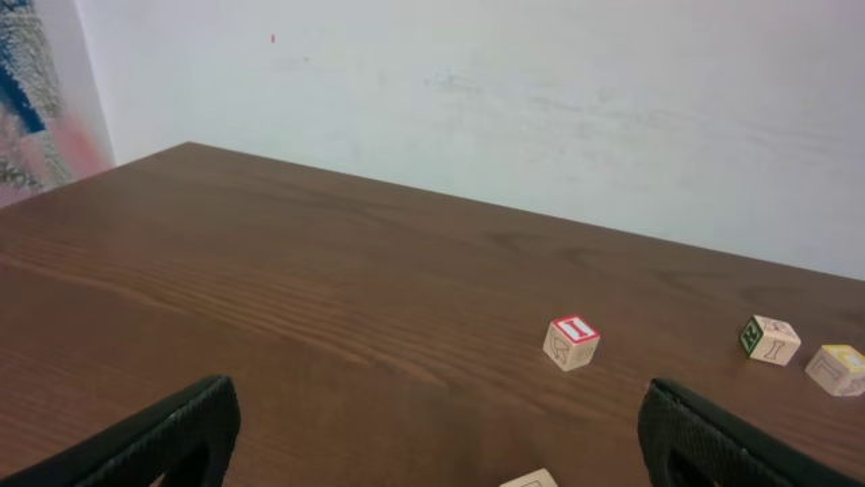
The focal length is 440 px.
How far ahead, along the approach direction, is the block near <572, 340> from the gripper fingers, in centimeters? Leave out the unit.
20.7
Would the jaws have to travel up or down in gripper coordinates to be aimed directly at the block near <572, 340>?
down
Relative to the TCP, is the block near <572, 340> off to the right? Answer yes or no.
yes
